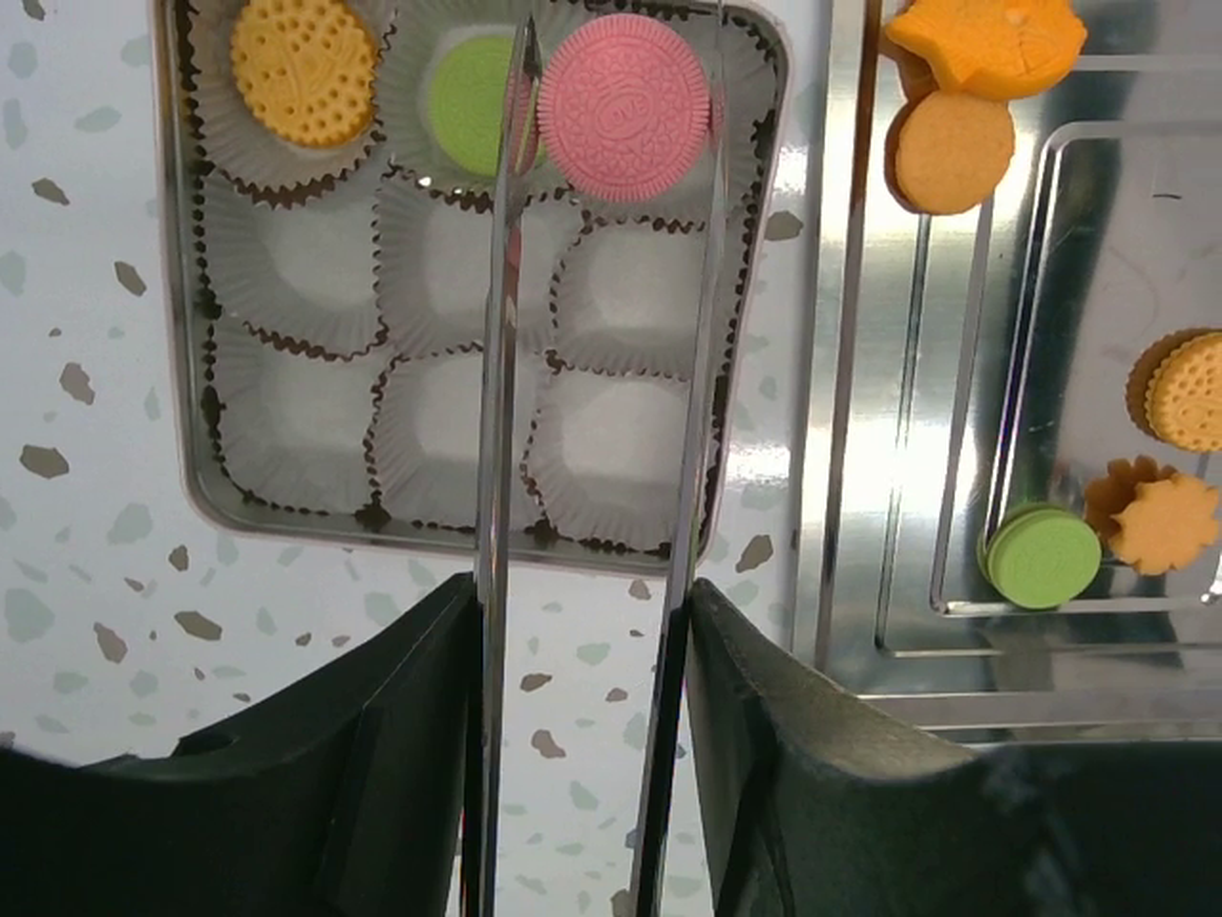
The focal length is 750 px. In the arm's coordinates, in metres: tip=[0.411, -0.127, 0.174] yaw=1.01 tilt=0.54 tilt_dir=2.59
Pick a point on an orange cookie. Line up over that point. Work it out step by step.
Orange cookie: pixel (300, 69)
Spot straight below the gripper: (599, 412)
Offset right in the image ≈ -0.098 m
Offset up in the image ≈ 0.118 m
Image right, in the arm's axes = (cos(yaw), sin(yaw)) = (cos(1.01), sin(1.01)) = (0.532, 0.847)
Image up, in the arm's axes = (-sin(yaw), cos(yaw)) = (-0.847, 0.532)
Move = offset right × image right + offset up × image up = -0.098 × (0.532, 0.847) + 0.118 × (-0.847, 0.532) = (-0.152, -0.020) m
New position = tip + move = (0.411, -0.127) + (-0.152, -0.020) = (0.259, -0.147) m
Distance to move = √((-0.152)² + (-0.020)²) = 0.153 m
Lined up already (within 0.02 m)? 0.153 ≥ 0.02, so no
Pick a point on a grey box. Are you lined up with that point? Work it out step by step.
Grey box: pixel (182, 383)
Spot straight below the gripper: (599, 412)
Offset right in the image ≈ -0.136 m
Offset up in the image ≈ 0.020 m
Image right, in the arm's axes = (cos(yaw), sin(yaw)) = (cos(1.01), sin(1.01)) = (0.532, 0.847)
Image up, in the arm's axes = (-sin(yaw), cos(yaw)) = (-0.847, 0.532)
Move = offset right × image right + offset up × image up = -0.136 × (0.532, 0.847) + 0.020 × (-0.847, 0.532) = (-0.089, -0.105) m
New position = tip + move = (0.411, -0.127) + (-0.089, -0.105) = (0.322, -0.232) m
Distance to move = √((-0.089)² + (-0.105)²) = 0.138 m
Lined up (within 0.02 m)? 0.138 ≥ 0.02, so no
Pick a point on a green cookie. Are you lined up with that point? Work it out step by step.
Green cookie: pixel (472, 104)
Spot straight below the gripper: (599, 412)
Offset right in the image ≈ -0.043 m
Offset up in the image ≈ 0.109 m
Image right, in the arm's axes = (cos(yaw), sin(yaw)) = (cos(1.01), sin(1.01)) = (0.532, 0.847)
Image up, in the arm's axes = (-sin(yaw), cos(yaw)) = (-0.847, 0.532)
Move = offset right × image right + offset up × image up = -0.043 × (0.532, 0.847) + 0.109 × (-0.847, 0.532) = (-0.115, 0.022) m
New position = tip + move = (0.411, -0.127) + (-0.115, 0.022) = (0.296, -0.105) m
Distance to move = √((-0.115)² + 0.022²) = 0.117 m
Lined up (within 0.02 m)? 0.117 ≥ 0.02, so no
